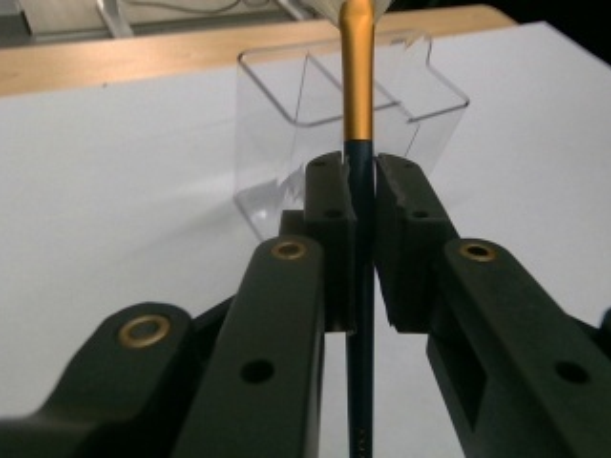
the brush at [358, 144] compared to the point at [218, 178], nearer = brush at [358, 144]
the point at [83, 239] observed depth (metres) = 0.241
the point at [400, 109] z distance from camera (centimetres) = 20.4
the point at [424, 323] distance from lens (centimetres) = 8.9
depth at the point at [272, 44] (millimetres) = 451
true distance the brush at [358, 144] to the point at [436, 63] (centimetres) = 40.0
